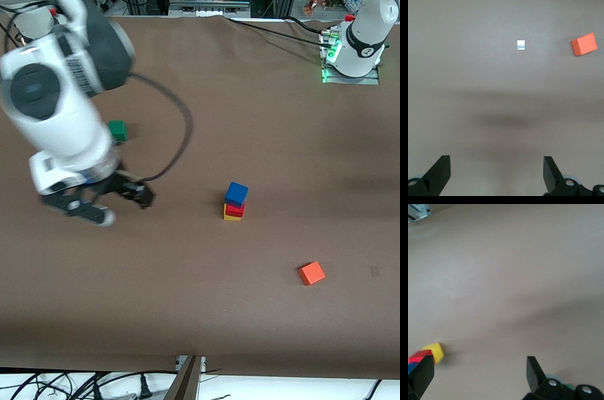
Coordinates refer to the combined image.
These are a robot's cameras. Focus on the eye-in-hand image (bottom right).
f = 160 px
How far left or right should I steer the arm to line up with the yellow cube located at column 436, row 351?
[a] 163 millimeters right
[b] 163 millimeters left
[b]
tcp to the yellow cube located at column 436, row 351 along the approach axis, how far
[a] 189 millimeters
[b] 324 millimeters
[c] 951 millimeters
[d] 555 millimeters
[b]
